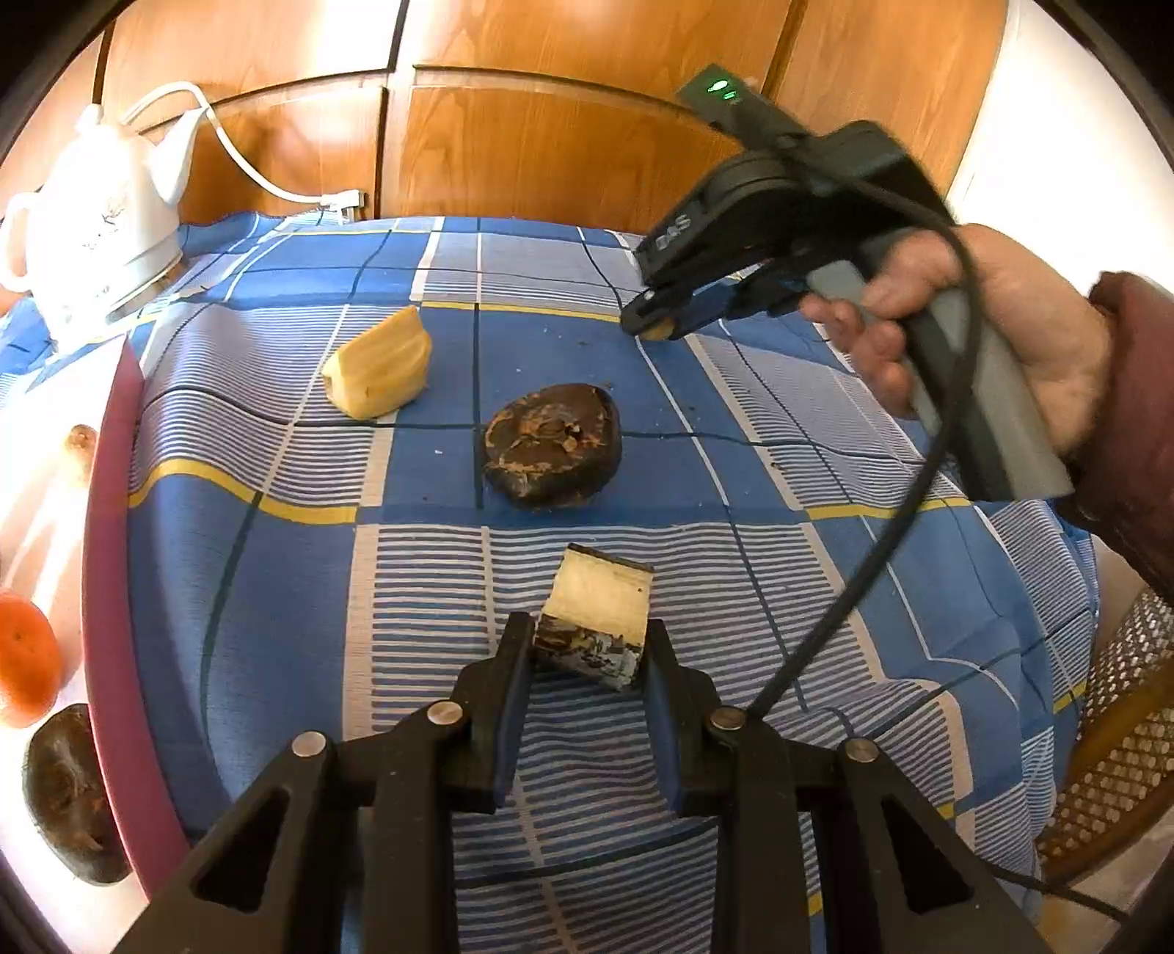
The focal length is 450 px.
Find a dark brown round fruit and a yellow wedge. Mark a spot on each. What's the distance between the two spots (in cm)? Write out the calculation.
Dark brown round fruit: pixel (551, 456), depth: about 13.6 cm
Yellow wedge: pixel (378, 364), depth: about 15.2 cm
Difference across the image: about 7.8 cm
Depth difference = 15.2 - 13.6 = 1.6 cm
Total distance = sqrt(difference across the image^2 + depth difference^2) = sqrt(7.8^2 + 1.6^2) = 8.0 cm
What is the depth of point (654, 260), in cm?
15.8
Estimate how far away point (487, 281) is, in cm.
26.3
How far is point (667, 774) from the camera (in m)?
0.071
